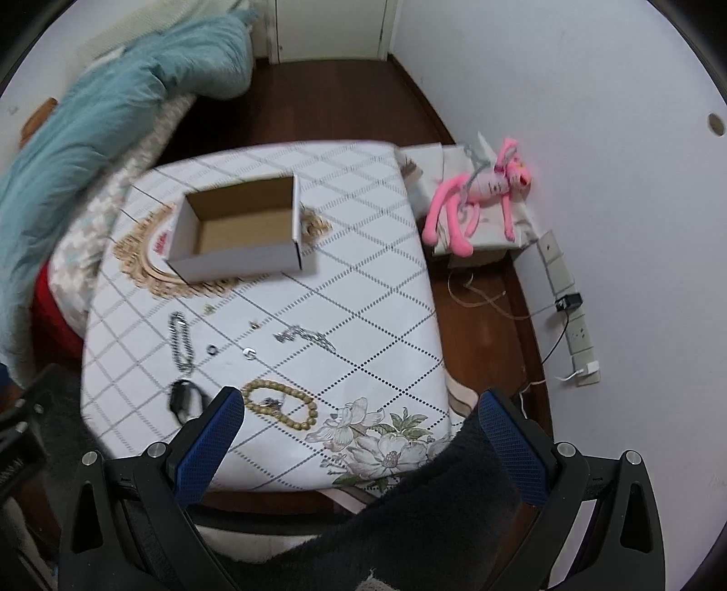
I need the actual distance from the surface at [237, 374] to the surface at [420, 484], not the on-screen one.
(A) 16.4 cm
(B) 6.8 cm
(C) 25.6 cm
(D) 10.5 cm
(C) 25.6 cm
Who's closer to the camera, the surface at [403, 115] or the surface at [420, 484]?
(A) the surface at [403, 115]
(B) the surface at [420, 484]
(B) the surface at [420, 484]
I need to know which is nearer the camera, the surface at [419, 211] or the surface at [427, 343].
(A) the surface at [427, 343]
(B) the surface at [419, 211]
(A) the surface at [427, 343]
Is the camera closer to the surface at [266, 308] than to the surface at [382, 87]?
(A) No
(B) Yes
(B) Yes
